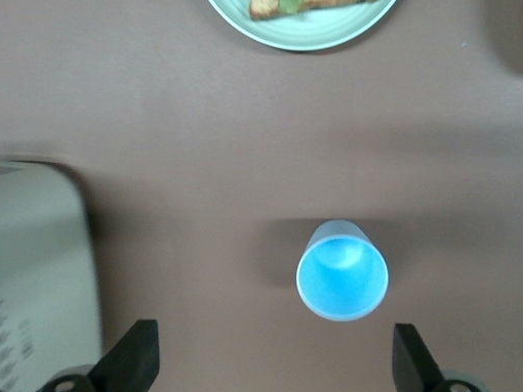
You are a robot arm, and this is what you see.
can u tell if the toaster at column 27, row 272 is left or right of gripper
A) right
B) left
B)
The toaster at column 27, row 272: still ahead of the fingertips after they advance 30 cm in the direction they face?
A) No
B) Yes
A)
